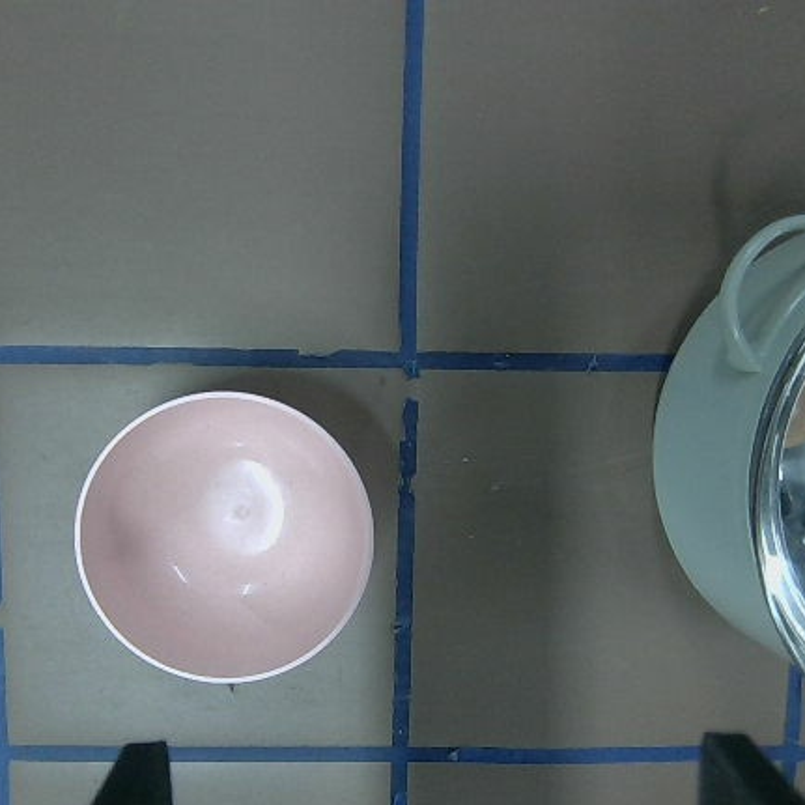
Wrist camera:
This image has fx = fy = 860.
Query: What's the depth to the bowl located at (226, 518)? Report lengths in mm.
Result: Estimated at 491 millimetres.
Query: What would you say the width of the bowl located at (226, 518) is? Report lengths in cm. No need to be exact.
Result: Somewhere near 15 centimetres.
